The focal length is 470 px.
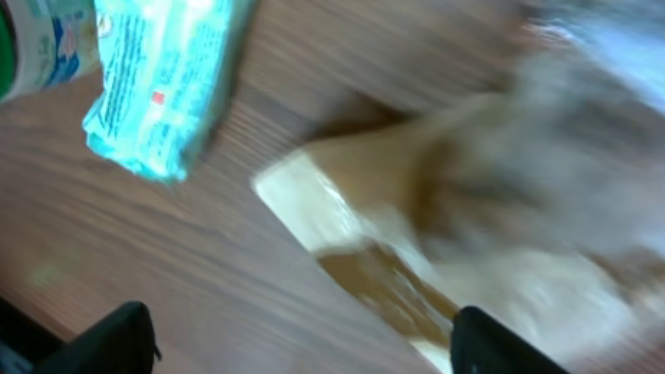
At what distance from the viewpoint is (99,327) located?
0.258 feet

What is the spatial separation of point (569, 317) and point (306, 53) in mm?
147

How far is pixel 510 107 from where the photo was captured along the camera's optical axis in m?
0.163

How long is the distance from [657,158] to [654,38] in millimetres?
40

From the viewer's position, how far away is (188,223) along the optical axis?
0.250m

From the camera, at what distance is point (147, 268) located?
282mm

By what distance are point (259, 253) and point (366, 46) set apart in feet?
0.401

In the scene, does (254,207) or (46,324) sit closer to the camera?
(254,207)

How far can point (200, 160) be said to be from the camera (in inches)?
8.90

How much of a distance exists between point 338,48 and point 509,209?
0.292 ft

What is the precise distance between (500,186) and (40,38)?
0.586ft

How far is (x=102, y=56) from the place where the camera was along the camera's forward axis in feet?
0.586

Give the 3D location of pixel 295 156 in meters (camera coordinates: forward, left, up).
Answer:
(0.200, 0.016, 0.013)

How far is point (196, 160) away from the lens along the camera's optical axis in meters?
0.227

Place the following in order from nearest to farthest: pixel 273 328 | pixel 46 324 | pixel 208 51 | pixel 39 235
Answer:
pixel 208 51 < pixel 273 328 < pixel 39 235 < pixel 46 324

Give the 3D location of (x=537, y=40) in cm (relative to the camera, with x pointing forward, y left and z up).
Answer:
(15.0, -6.6, 4.7)

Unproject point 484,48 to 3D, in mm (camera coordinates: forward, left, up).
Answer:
(157, -51, 47)

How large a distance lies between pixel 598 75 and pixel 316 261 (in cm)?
13.9

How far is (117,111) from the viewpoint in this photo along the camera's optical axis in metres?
0.185

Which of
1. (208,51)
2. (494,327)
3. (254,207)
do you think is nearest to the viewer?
(494,327)

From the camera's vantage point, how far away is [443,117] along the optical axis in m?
0.173

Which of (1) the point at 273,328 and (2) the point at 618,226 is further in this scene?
(1) the point at 273,328

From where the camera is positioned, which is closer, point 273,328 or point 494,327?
point 494,327
